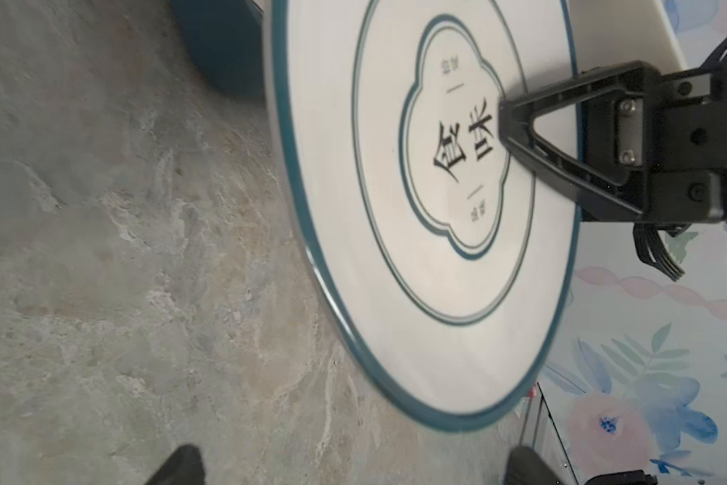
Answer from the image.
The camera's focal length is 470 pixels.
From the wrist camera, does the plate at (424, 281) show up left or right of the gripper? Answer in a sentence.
In this image, the plate at (424, 281) sits on the gripper's right.
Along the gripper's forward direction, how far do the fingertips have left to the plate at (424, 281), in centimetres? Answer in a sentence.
Along where the gripper points, the separation between its tips and the plate at (424, 281) is 6 cm.
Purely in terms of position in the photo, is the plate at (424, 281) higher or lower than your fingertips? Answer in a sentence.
In the photo, the plate at (424, 281) appears higher than the fingertips.
